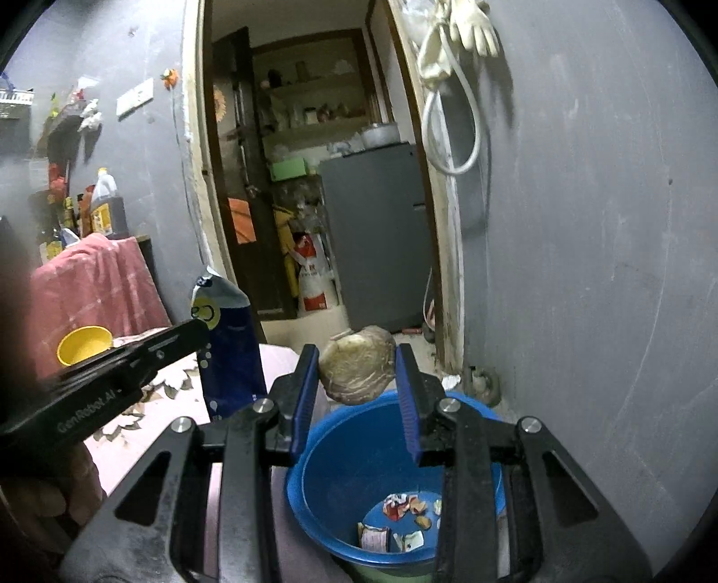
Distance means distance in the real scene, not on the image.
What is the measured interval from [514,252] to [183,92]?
1.087 meters

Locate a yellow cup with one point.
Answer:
(83,345)

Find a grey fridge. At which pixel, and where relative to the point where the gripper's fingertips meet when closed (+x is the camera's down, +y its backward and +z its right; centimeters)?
(377, 233), offset (-24.9, -100.2, 9.7)

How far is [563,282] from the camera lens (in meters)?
0.455

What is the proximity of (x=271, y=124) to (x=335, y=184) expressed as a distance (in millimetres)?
1116

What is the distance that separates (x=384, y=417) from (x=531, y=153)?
0.602m

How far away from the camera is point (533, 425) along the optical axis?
0.060 metres

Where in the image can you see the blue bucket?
[341, 471]

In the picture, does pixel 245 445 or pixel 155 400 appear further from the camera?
pixel 155 400

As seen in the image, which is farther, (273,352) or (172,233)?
(172,233)

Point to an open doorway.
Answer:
(314,180)

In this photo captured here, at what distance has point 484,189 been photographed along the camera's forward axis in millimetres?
713

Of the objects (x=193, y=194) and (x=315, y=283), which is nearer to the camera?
(x=193, y=194)

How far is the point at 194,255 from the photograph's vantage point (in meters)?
0.744

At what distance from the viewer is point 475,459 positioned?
0.173 feet

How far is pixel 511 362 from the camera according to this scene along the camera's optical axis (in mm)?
717

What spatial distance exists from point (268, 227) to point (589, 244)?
150.2cm

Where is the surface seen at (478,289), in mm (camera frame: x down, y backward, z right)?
(13, -831, 404)

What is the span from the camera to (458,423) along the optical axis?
0.219 ft

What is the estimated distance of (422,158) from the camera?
79.1 centimetres

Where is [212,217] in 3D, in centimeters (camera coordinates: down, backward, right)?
(-20.0, -72.2, -41.9)
